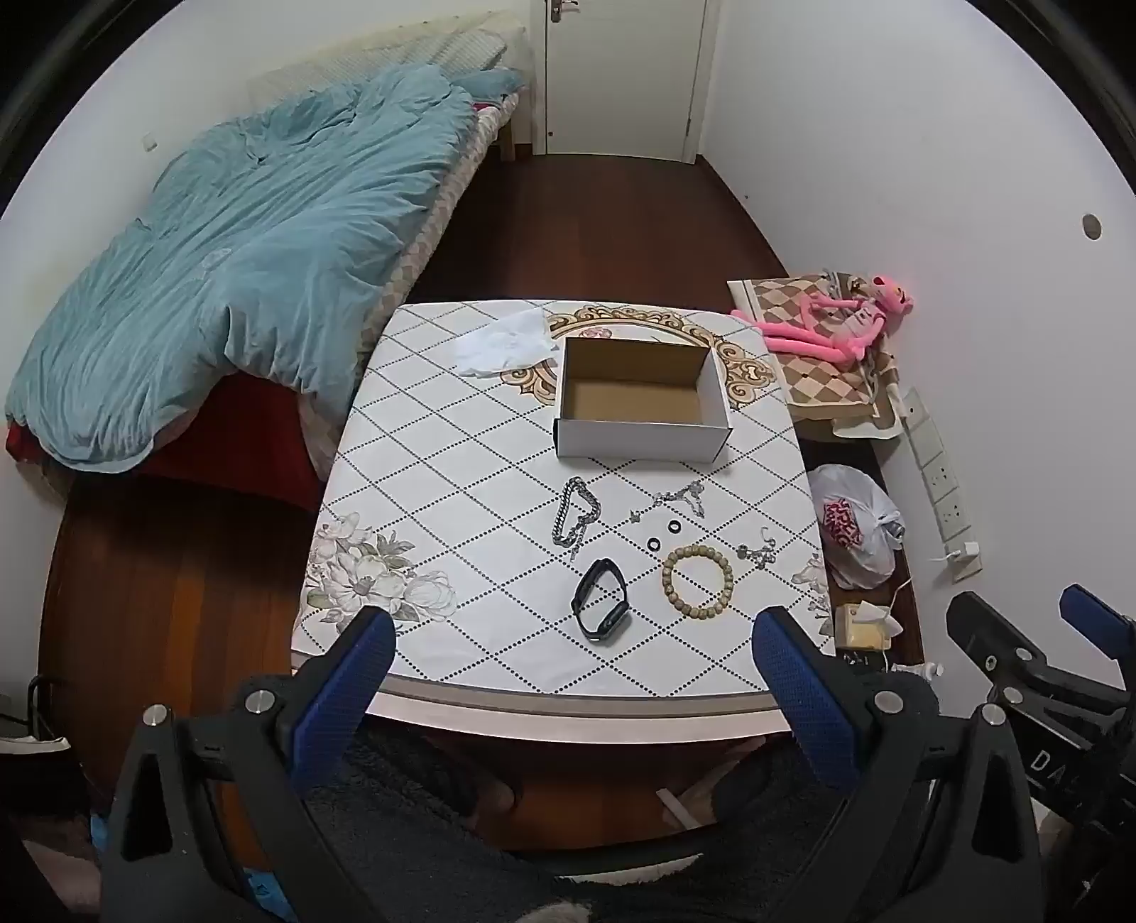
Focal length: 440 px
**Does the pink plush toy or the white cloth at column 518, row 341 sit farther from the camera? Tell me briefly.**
the pink plush toy

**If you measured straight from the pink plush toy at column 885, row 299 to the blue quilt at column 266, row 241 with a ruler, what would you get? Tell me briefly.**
Roughly 1.197 metres in a straight line.

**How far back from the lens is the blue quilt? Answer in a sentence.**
I'd estimate 0.436 metres.

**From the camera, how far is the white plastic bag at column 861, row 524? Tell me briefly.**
Looks like 0.730 metres.

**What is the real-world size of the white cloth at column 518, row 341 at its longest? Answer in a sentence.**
It comes to about 0.129 metres.

